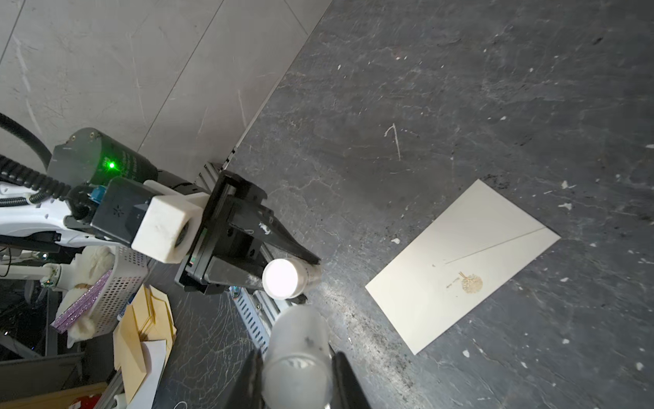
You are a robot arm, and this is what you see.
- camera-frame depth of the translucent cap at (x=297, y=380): 8.1 centimetres.
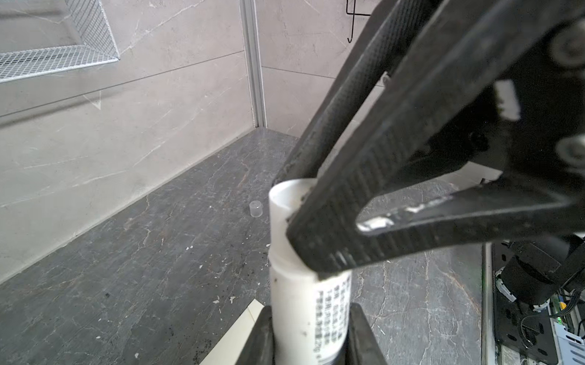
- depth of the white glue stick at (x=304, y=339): 6.9 centimetres.
